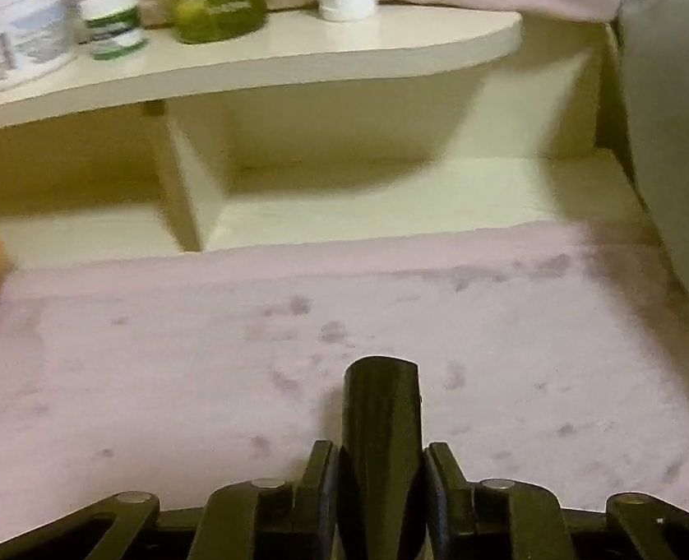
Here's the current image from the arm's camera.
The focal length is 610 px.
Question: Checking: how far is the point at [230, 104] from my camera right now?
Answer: approximately 34.7 cm

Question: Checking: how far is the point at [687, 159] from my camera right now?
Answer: approximately 21.6 cm

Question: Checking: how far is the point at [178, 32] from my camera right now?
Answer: approximately 28.2 cm

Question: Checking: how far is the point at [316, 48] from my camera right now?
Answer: approximately 24.6 cm

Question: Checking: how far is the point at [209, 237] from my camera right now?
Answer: approximately 31.6 cm

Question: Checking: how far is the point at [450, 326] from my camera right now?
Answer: approximately 23.8 cm

